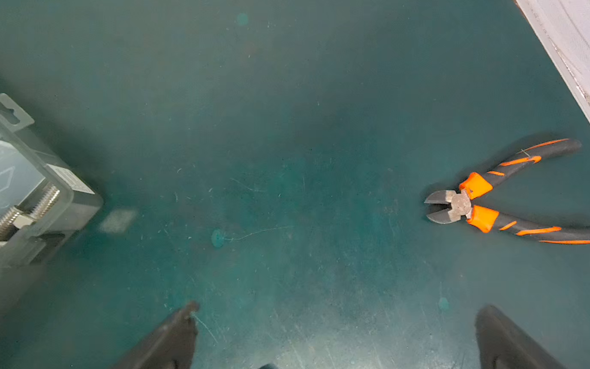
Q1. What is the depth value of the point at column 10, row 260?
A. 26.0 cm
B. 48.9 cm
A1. A. 26.0 cm

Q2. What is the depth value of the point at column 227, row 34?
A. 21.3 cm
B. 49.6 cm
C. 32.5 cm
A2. C. 32.5 cm

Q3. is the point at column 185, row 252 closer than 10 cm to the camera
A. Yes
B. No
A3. B. No

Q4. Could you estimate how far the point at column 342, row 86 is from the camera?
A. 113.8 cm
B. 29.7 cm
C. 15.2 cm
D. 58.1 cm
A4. B. 29.7 cm

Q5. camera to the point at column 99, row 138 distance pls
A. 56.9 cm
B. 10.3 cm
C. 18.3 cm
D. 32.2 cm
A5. D. 32.2 cm

